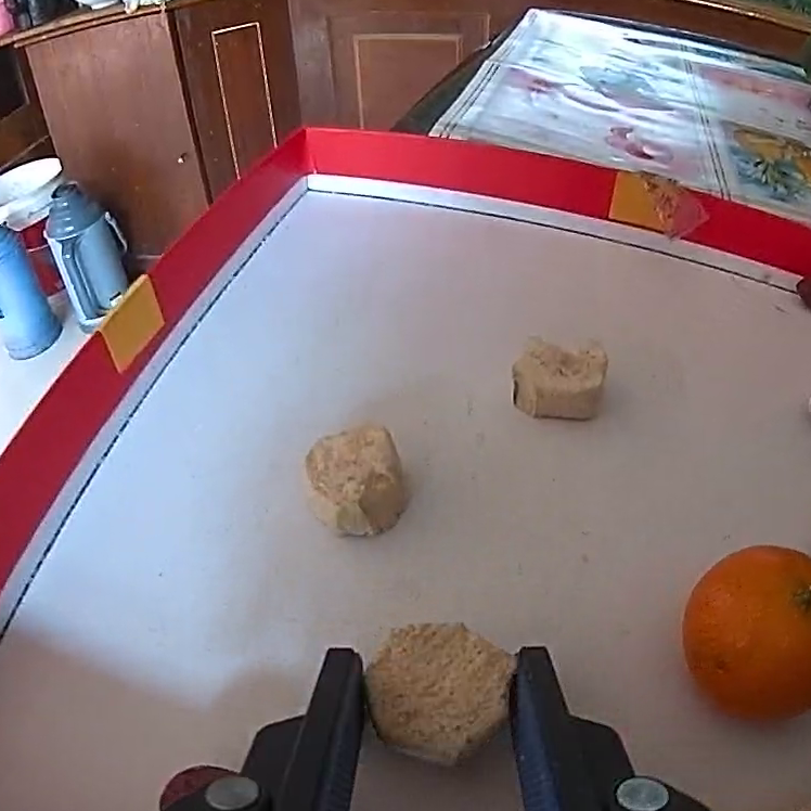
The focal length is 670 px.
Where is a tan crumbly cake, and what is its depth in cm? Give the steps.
Pixel: (436, 691)
Opposite edges: (366, 684), (508, 701)
Span in the image = √((508 - 366)² + (701 - 684)²) = 143 px
Real span ≈ 2.5 cm
Distance from the camera = focal length × real span / span in the image = 670 × 2.5 / 143 = 11.7 cm
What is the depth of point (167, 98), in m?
1.12
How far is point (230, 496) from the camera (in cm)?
15.7
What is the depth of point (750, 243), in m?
0.22
